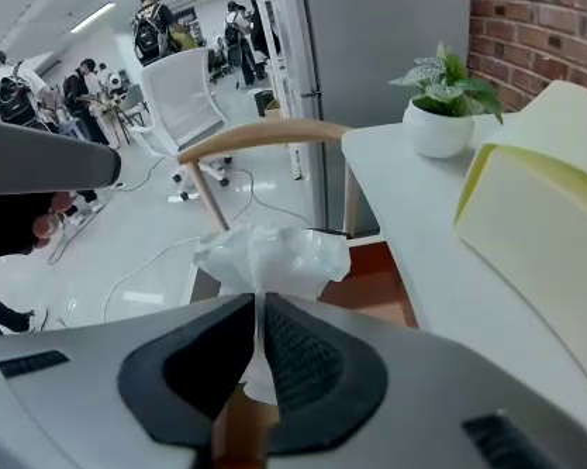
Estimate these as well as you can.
### Camera distance of the spot at pixel <224, 141>?
(A) 57.3 centimetres
(B) 40.0 centimetres
B

### Looking at this photo, is the spot at pixel <110, 100> or the spot at pixel <335, 168> farther from where the picture was taken?
(A) the spot at pixel <335, 168>
(B) the spot at pixel <110, 100>
B

### From this vantage point, how far off is the spot at pixel <186, 55>?
(A) 77.1 centimetres
(B) 126.9 centimetres
A

### the spot at pixel <85, 133> or the spot at pixel <166, 151> nearer to camera
(A) the spot at pixel <85, 133>
(B) the spot at pixel <166, 151>
B

### Let me know whether the spot at pixel <193, 62> is farther from the camera than 200 centimetres.
(A) Yes
(B) No
B

### Can you measure the spot at pixel <85, 133> to the spot at pixel <166, 151>?
(A) 230.6 centimetres
(B) 126.6 centimetres
(C) 69.5 centimetres
(D) 419.9 centimetres
B

